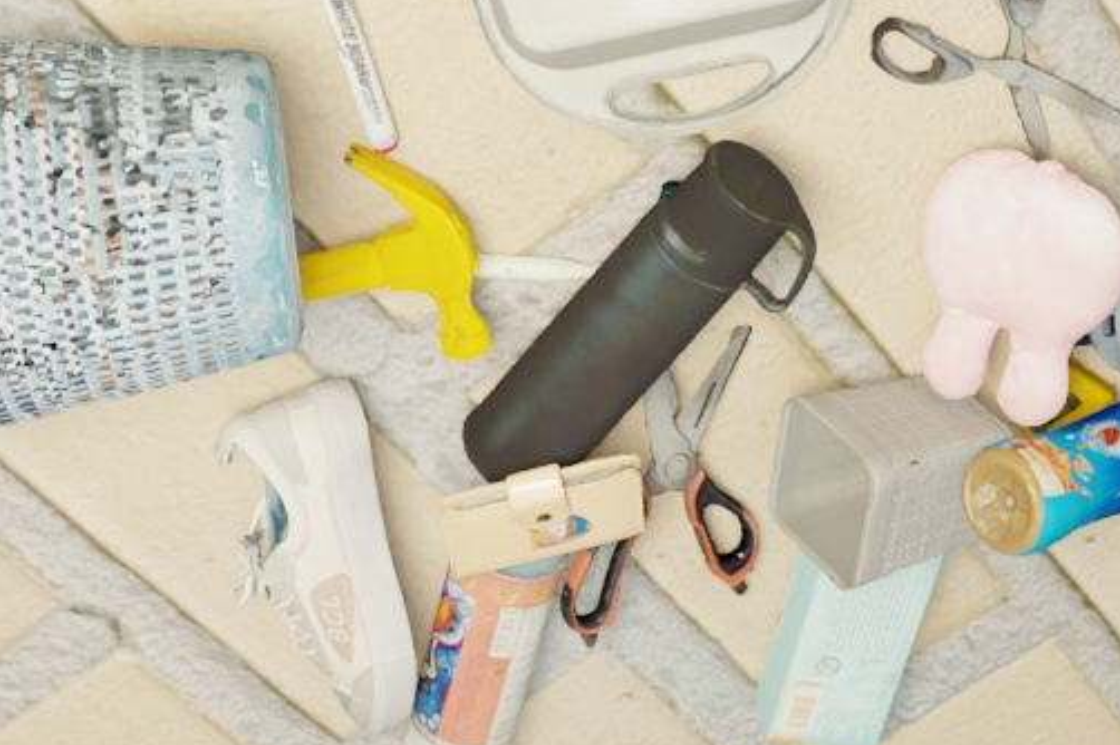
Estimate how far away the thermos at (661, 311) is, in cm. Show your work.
Edge pixels: (481, 476), (791, 182)
Actual span across the line of sight: about 23.4 cm
Span in pixels = sqrt((791 - 481)^2 + (476 - 182)^2) = 427 px
Focal length: about 2050 px
Distance from the camera = focal length * actual span / span in pixels = 2050 * 23.4 / 427 = 112.3 cm
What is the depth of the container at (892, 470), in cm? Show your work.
Edge pixels: (780, 433), (1014, 433)
Actual span across the line of sight: about 13.7 cm
Span in pixels = 1014 - 780 = 234 px
Distance from the camera = focal length * actual span / span in pixels = 2050 * 13.7 / 234 = 120.0 cm
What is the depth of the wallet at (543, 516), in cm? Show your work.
Edge pixels: (444, 538), (644, 488)
Actual span across the line of sight: about 11.7 cm
Span in pixels = sqrt((644 - 444)^2 + (538 - 488)^2) = 206 px
Distance from the camera = focal length * actual span / span in pixels = 2050 * 11.7 / 206 = 116.4 cm
